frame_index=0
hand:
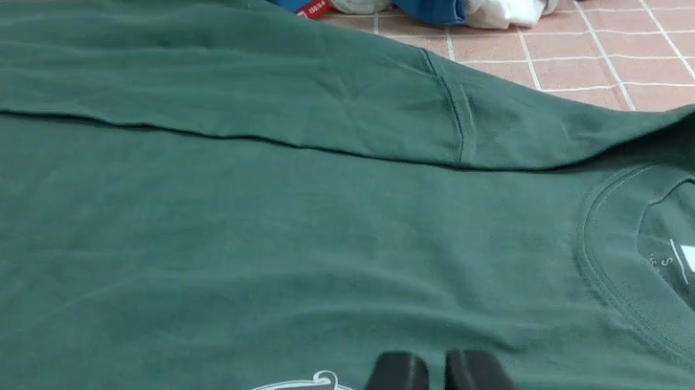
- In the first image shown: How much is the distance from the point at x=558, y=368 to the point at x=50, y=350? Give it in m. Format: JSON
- {"value_m": 0.197}
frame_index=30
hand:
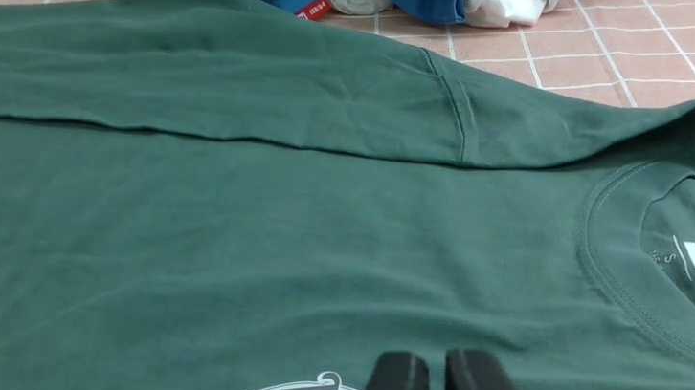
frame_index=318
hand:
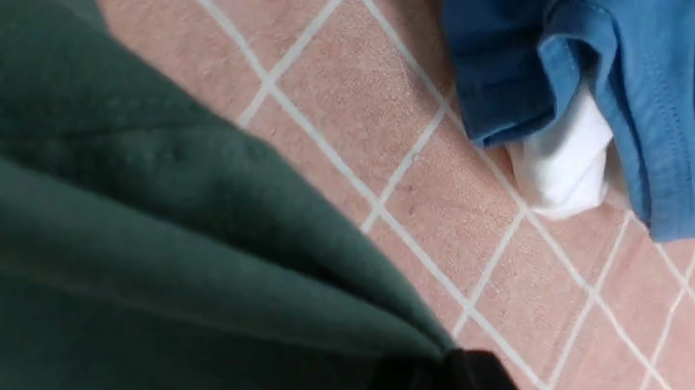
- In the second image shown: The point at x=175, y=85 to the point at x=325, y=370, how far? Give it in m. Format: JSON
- {"value_m": 0.231}
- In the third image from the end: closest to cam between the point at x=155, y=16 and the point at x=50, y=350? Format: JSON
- {"value": "point at x=50, y=350"}
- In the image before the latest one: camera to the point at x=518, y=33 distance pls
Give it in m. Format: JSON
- {"value_m": 0.585}
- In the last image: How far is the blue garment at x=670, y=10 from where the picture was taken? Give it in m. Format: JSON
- {"value_m": 0.235}
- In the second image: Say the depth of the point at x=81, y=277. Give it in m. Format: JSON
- {"value_m": 0.367}
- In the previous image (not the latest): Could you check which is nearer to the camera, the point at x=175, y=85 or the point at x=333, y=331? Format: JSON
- {"value": "point at x=333, y=331"}
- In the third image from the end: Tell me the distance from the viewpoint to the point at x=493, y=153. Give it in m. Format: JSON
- {"value_m": 0.433}
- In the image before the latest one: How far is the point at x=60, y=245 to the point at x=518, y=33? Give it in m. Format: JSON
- {"value_m": 0.338}
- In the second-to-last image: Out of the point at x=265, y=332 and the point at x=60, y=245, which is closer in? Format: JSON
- {"value": "point at x=265, y=332"}
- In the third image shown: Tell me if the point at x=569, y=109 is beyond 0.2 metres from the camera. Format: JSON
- {"value": true}
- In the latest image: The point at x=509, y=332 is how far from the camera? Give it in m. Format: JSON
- {"value_m": 0.287}
